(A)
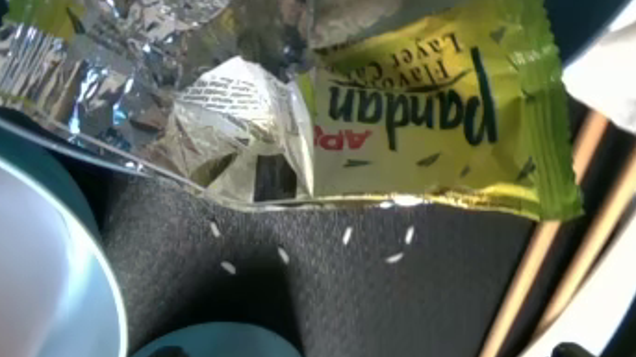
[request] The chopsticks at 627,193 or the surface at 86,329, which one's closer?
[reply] the surface at 86,329
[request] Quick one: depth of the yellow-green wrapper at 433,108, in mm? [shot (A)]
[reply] 132 millimetres
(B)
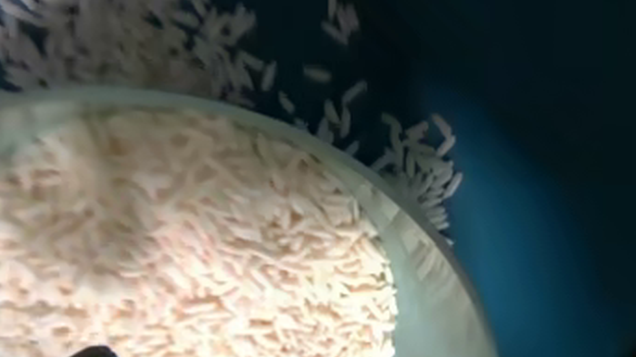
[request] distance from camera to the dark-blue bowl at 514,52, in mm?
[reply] 112 millimetres
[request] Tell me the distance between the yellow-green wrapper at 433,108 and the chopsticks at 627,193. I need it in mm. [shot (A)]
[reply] 127 millimetres
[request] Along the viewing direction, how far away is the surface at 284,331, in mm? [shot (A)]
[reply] 229 millimetres
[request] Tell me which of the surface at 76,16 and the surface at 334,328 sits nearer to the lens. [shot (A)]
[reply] the surface at 76,16
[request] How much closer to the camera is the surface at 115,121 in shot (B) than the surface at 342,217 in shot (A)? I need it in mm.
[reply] 80 millimetres
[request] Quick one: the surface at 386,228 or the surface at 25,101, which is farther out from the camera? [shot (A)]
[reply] the surface at 386,228
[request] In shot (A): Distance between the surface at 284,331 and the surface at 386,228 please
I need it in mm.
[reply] 55 millimetres
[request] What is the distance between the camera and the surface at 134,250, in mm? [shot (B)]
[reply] 138 millimetres
